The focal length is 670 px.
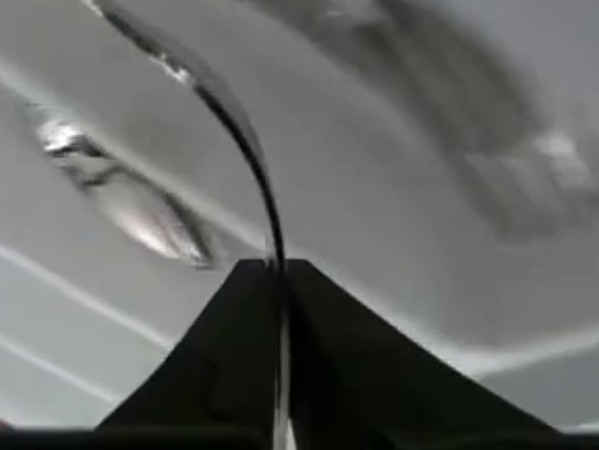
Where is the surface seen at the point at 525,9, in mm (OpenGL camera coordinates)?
(28, 27, -87)

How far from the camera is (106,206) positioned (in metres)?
0.161

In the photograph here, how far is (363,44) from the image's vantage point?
123 mm

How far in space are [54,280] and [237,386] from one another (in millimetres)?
106

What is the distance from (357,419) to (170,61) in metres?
0.077

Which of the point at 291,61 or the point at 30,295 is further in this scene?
the point at 30,295

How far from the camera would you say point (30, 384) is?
0.252 metres

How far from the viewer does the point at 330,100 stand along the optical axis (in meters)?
0.132

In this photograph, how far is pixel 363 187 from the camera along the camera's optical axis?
136mm

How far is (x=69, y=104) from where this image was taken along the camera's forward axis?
0.110m

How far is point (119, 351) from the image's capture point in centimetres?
22.1

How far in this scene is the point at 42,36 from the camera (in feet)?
0.357

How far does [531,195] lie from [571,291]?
0.022 m

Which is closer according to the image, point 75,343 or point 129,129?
point 129,129

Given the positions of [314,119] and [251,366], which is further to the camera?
[314,119]

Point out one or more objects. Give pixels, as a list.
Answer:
- thin curved strip (243, 133)

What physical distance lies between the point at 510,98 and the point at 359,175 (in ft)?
0.102

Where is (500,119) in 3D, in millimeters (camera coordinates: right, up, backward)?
(38, 20, -134)
